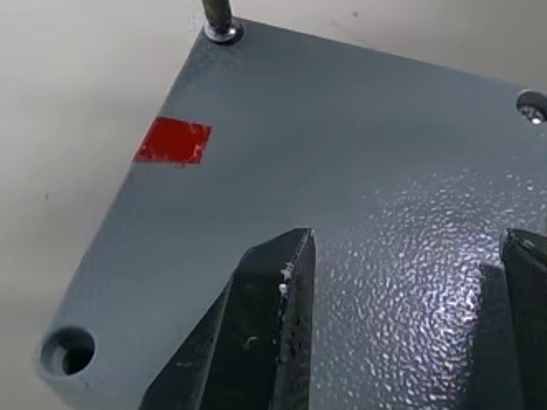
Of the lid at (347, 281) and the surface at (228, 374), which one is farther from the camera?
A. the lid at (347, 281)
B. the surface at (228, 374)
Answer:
A. the lid at (347, 281)
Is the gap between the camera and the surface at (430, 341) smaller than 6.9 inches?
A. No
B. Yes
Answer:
B. Yes
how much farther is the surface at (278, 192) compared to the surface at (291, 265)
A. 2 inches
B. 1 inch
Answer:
B. 1 inch
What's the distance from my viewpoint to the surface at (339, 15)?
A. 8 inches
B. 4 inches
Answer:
A. 8 inches
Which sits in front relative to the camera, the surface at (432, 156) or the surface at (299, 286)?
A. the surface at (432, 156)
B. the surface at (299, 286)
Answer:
B. the surface at (299, 286)
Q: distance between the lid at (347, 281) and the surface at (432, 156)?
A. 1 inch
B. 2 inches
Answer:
A. 1 inch
